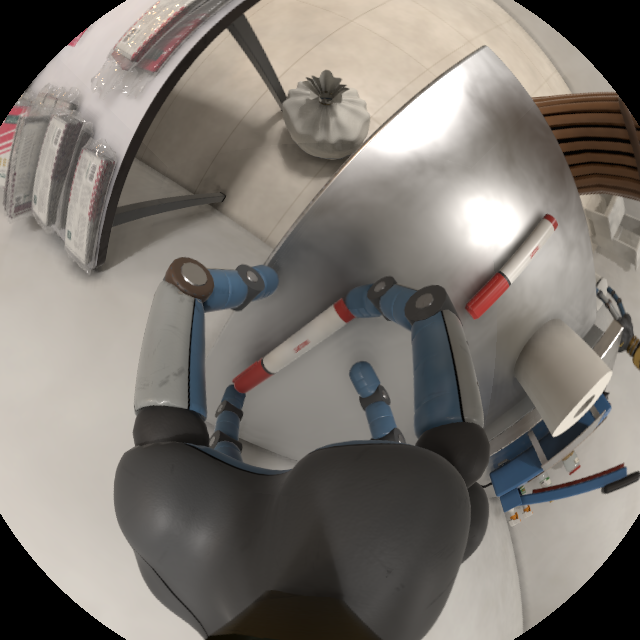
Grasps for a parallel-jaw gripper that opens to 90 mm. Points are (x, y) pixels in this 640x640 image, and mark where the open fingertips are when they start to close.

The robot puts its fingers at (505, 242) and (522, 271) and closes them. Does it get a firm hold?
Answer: Yes

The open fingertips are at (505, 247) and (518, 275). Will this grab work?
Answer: Yes

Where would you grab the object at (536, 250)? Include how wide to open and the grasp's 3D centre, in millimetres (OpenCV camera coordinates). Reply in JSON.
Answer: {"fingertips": [[493, 252], [519, 278]], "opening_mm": 49, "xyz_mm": [170, -49, 151]}

